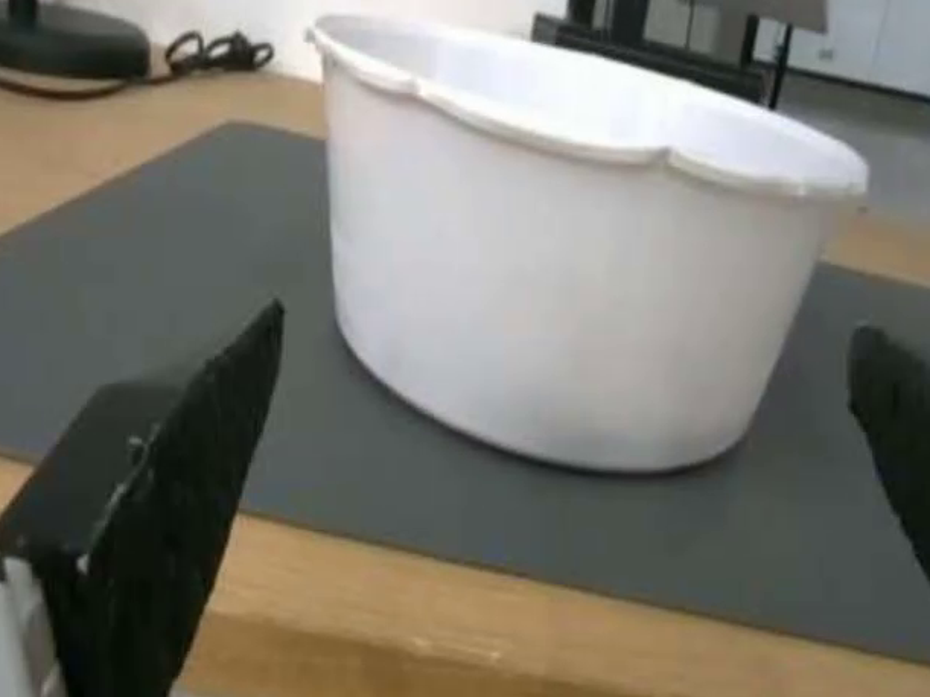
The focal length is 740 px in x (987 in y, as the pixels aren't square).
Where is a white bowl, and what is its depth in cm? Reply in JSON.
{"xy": [576, 238], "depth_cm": 22.8}
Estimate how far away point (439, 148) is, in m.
0.228
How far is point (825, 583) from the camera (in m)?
0.253
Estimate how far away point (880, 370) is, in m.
0.120
